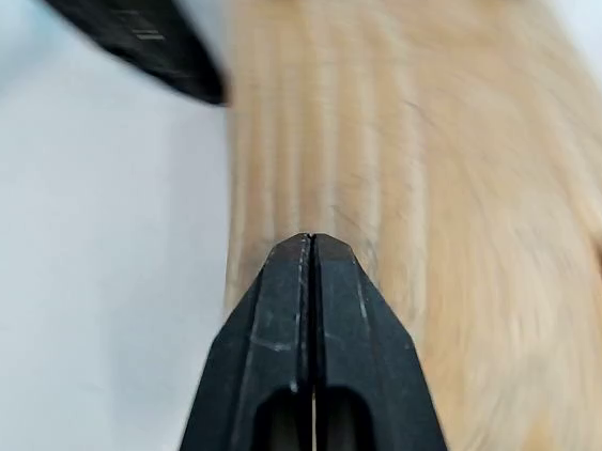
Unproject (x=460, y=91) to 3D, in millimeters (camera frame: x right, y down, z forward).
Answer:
(58, -49, 119)

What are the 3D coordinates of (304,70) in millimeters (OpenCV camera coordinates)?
(1, -54, 114)

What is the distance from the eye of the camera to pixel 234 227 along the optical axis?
105 mm

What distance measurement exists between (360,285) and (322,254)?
15 millimetres

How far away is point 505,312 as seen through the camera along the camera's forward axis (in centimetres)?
9.2

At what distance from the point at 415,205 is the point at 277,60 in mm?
69

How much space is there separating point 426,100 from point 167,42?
0.299ft

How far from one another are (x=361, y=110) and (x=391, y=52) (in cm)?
3.0

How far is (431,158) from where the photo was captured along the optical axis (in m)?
0.107

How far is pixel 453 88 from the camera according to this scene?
0.119m

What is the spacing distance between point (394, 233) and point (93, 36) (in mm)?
111

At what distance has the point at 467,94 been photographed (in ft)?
0.389

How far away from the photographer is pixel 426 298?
89 mm

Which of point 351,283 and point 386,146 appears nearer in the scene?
point 351,283

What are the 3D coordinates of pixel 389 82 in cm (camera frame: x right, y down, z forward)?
(3.1, -5.0, 11.6)

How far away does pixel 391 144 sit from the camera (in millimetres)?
107

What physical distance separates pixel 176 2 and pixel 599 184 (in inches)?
6.24

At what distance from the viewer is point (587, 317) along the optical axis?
8.8cm

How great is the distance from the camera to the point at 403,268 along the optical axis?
0.092 m

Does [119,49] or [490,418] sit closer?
[490,418]
